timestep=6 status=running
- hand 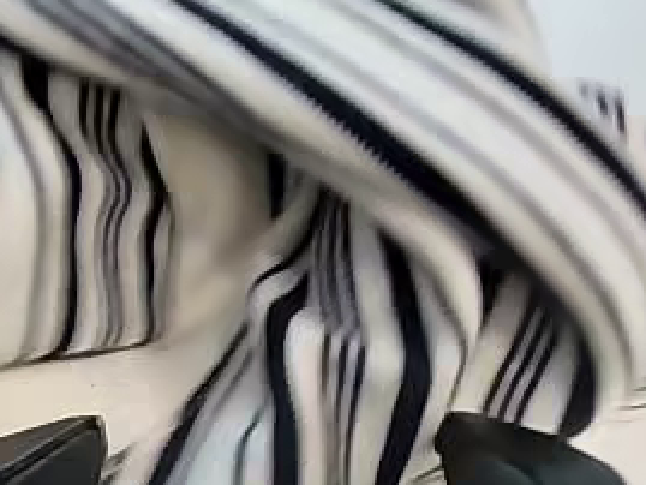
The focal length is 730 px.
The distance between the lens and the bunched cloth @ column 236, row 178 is 5.1 inches.
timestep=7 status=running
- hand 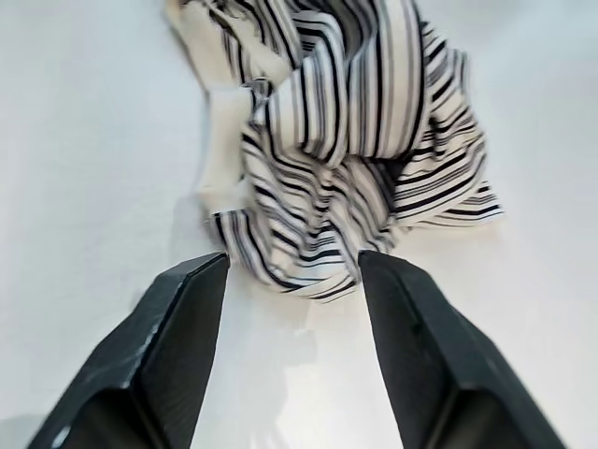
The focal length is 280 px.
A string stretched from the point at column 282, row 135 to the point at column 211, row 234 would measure 2.6 inches.
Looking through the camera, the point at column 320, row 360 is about 5.9 inches away.
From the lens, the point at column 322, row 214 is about 6.2 inches away.
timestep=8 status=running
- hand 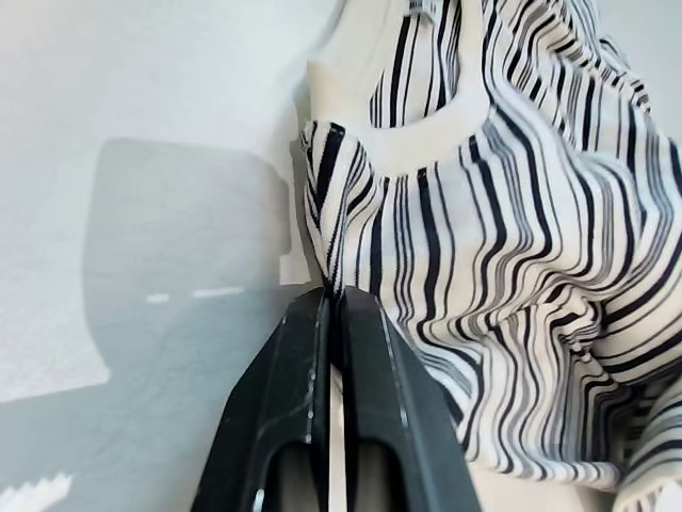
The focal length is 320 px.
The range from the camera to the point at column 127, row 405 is 3.2 inches.
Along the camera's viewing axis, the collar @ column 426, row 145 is 5.2 inches out.
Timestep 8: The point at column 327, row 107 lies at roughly 4.6 inches from the camera.
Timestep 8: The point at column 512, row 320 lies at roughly 5.4 inches from the camera.
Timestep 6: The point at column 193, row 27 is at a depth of 4.7 inches.
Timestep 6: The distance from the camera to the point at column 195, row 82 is 4.7 inches.
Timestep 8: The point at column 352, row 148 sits 4.1 inches from the camera.
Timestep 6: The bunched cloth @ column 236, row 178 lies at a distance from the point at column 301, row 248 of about 0.7 inches.
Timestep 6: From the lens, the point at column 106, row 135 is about 5.1 inches away.
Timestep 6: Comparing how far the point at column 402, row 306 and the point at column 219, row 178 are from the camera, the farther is the point at column 219, row 178.
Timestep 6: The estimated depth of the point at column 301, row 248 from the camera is 4.9 inches.
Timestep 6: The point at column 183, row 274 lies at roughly 5.1 inches from the camera.
